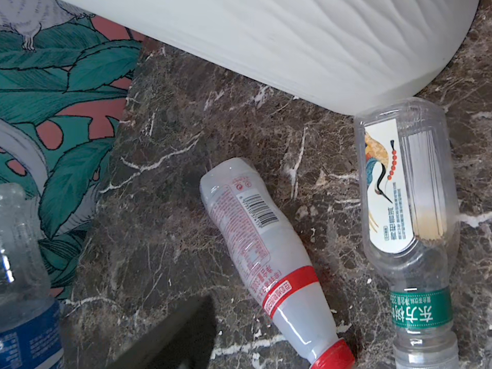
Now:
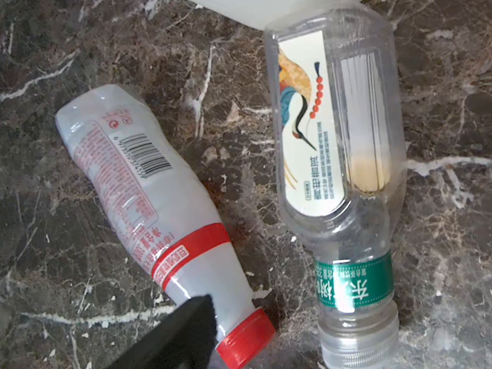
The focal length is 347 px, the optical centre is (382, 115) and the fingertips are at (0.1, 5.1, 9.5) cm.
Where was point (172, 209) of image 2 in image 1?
[279, 252]
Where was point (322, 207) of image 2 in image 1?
[396, 245]
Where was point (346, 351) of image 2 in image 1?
[415, 365]
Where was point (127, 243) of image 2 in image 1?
[246, 278]
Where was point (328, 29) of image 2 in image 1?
[399, 116]
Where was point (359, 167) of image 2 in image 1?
[423, 218]
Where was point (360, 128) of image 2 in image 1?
[422, 188]
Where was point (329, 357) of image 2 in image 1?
out of view
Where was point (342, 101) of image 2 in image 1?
[409, 167]
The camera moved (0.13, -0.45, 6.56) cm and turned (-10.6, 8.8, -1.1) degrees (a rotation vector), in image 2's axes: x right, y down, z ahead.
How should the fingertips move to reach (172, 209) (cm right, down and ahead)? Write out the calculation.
In image 1: (279, 252)
Lens distortion: small
Corrected for the turn = (279, 252) rotated by (10.6, -8.8, 1.1) degrees = (223, 185)
Shift in x = 223 - 172 = 51 px
Pixels from centre = 223 - 382 = -159 px
Depth = (focal length * move right - pixels from centre * move ahead) / shift = (347 * 0.13 - (-159) * 6.56) / 51 = (45.11 - (-1043.04)) / 51 = 1088.15 / 51 = 21.3 cm
Right of the camera ≈ -12.9 cm
Down from the camera ≈ 5.4 cm
From the fingertips = (right, down, depth) - fingertips = (-12.9, 5.4, 21.3) - (0.1, 5.1, 9.5) = (-13.0, 0.3, 11.8) cm
Between the fingers? no
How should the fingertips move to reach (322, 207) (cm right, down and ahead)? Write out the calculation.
In image 1: (396, 245)
Lens distortion: small, but non-square pixels can throw off triangulation
Depth ≈ 15.5 cm
Right of the camera ≈ -2.7 cm
Down from the camera ≈ 3.8 cm
From the fingertips = (right, down, depth) - fingertips = (-2.7, 3.8, 15.5) - (0.1, 5.1, 9.5) = (-2.8, -1.3, 6.0) cm
Between the fingers? no
